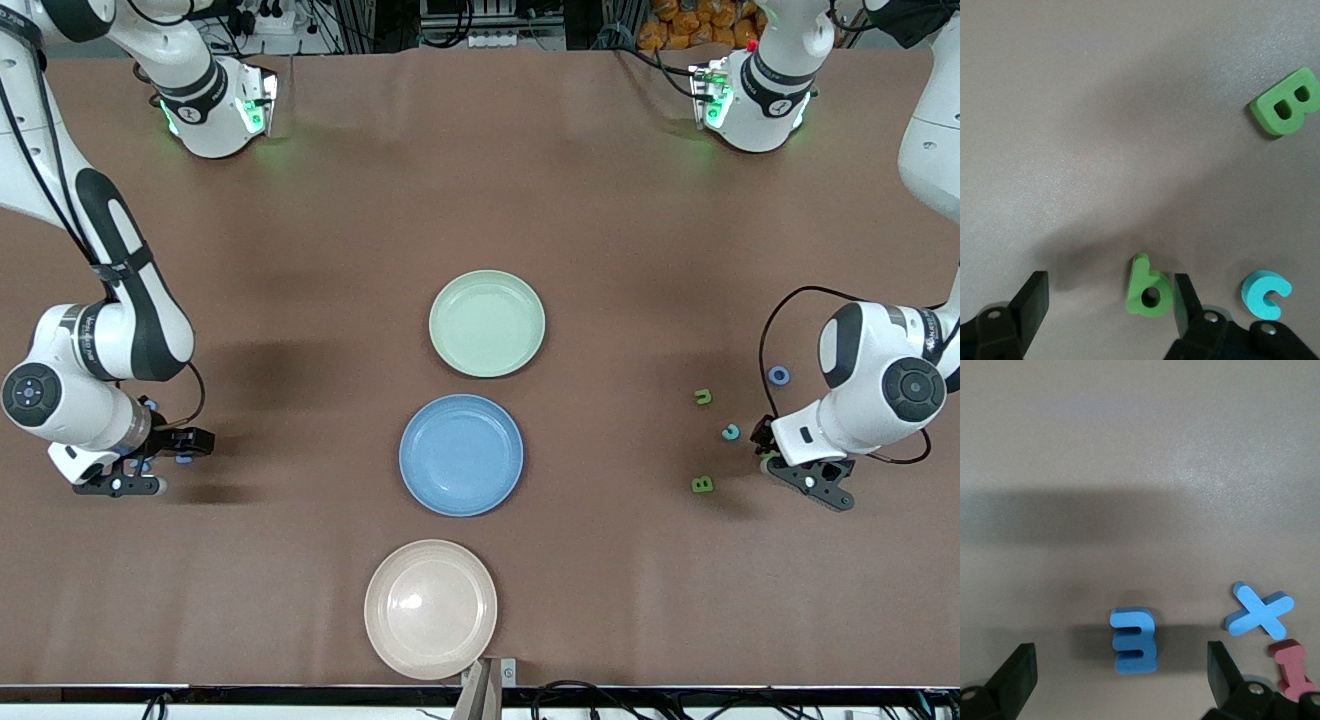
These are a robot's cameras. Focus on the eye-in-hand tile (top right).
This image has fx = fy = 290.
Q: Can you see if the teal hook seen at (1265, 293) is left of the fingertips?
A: no
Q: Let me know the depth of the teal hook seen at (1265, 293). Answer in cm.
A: roughly 16.4 cm
